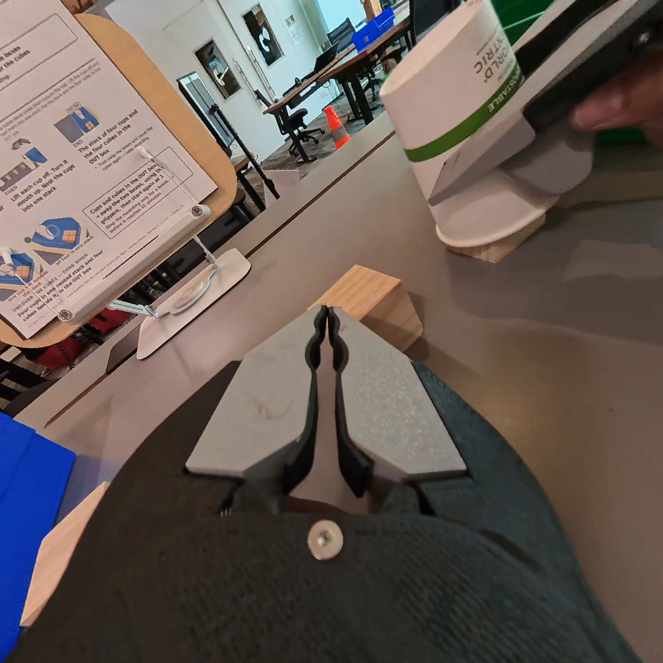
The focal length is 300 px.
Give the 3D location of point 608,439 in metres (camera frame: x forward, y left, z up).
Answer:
(0.126, -0.118, -0.046)

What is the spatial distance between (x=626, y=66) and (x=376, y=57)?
9.458 feet

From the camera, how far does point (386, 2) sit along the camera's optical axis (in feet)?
16.590

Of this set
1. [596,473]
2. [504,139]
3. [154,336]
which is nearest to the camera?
[596,473]

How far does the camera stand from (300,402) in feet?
0.265

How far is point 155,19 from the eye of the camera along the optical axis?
4.840 m

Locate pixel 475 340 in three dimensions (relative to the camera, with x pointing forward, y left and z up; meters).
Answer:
(0.188, -0.091, -0.006)

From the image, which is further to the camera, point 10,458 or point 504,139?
point 10,458

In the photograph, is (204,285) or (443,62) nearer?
(443,62)

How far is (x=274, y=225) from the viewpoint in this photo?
54.7cm

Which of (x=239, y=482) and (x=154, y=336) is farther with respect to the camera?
(x=154, y=336)

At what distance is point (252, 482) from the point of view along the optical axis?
63 millimetres

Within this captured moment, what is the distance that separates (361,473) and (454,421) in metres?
0.027

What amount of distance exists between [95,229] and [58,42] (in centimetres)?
19.1

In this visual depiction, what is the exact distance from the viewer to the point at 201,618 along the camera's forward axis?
0.041 metres

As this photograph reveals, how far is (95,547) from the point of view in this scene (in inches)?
2.01

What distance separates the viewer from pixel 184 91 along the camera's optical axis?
1361 millimetres

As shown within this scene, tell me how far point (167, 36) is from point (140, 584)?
7.526 metres

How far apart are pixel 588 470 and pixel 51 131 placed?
533mm

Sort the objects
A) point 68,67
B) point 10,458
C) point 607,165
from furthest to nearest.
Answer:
point 68,67
point 10,458
point 607,165

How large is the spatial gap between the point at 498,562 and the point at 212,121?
190.6 cm

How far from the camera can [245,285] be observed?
43.2cm

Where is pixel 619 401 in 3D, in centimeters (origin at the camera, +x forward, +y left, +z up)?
(13.3, -12.9, -3.2)
